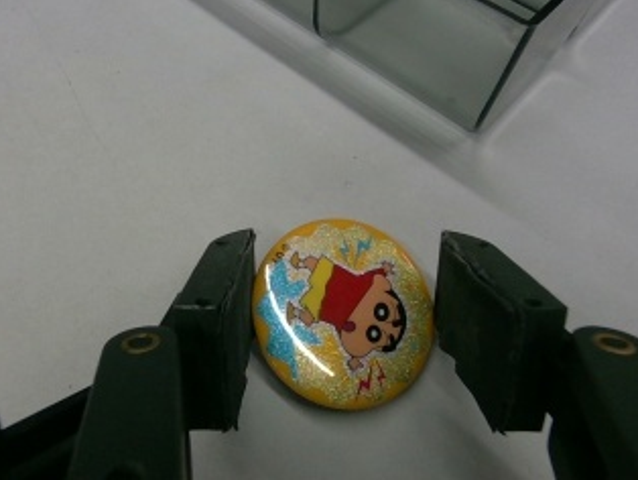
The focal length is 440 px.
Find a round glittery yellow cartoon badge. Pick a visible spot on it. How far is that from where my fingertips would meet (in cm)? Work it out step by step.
Where the fingertips would meet: pixel (343, 261), depth ≈ 11.2 cm
Round glittery yellow cartoon badge: pixel (340, 297), depth ≈ 8.7 cm
Ahead = object depth − fingertip depth = 8.7 − 11.2 = -2.5 cm
Right of the fingertips ≈ -0.2 cm
Down from the fingertips ≈ 0.6 cm
Straight-line distance = √(ahead² + right² + down²) = √((-2.5)² + (-0.2)² + 0.6²) = 2.6 cm
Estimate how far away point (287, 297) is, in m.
0.09
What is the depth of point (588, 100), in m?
0.14
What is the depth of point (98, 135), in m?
0.13
